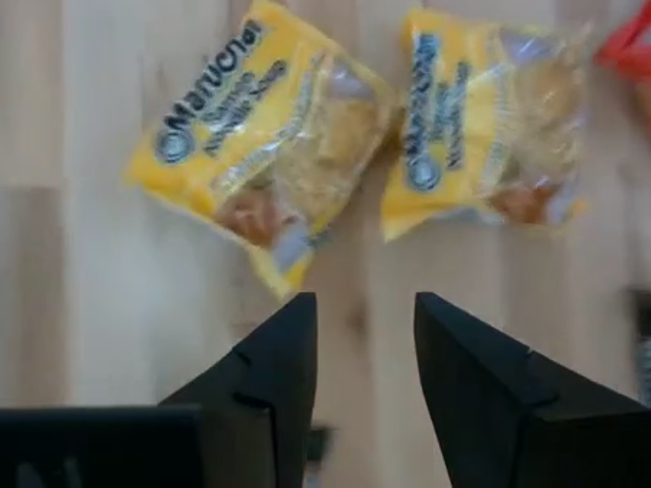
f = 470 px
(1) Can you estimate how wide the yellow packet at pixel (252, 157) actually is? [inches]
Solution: 4.1
